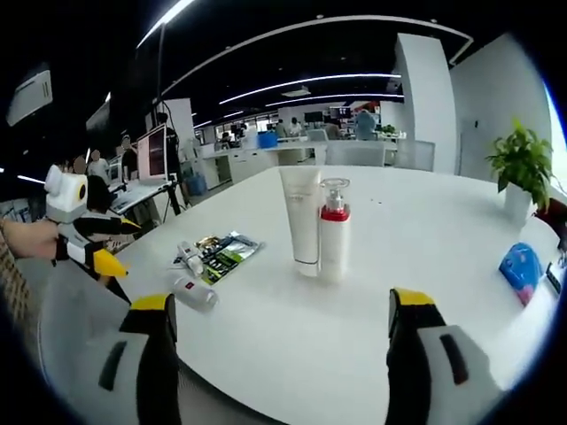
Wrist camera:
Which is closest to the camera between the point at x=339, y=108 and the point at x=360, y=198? The point at x=360, y=198.
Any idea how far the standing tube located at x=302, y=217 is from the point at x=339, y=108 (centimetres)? About 523 cm.
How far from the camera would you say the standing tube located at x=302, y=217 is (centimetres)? About 26 cm.
